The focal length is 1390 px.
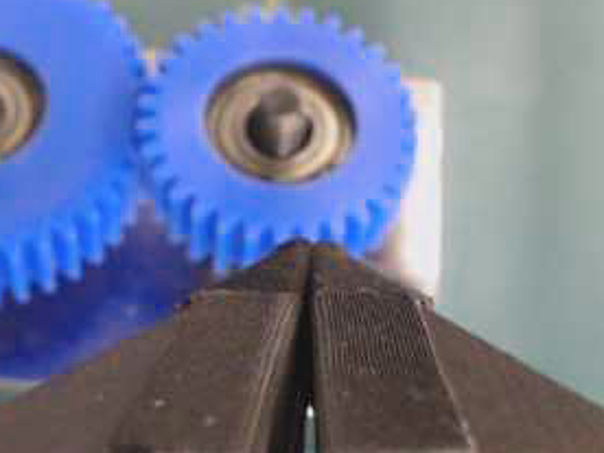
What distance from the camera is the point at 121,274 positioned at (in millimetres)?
344

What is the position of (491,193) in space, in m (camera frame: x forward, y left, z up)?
(0.385, -0.052, 0.009)

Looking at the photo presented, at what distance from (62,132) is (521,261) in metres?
0.135

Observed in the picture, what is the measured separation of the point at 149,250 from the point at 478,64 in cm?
11.9

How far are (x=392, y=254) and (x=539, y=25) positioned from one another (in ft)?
0.343

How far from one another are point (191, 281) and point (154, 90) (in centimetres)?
5.8

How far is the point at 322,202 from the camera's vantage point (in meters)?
0.295

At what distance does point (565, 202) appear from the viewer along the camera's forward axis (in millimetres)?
386

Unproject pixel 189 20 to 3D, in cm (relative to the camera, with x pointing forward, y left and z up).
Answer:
(40.5, 3.3, 6.0)

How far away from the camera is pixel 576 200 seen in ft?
1.267

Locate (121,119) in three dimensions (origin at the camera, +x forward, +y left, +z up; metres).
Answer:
(0.309, 0.040, 0.024)

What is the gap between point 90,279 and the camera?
1.124ft

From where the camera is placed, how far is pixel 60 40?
31.9 centimetres

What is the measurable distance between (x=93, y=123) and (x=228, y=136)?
0.099 feet

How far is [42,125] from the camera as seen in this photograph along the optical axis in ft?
1.006

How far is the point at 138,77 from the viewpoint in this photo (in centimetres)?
31.7

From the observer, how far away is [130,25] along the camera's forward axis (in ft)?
1.322
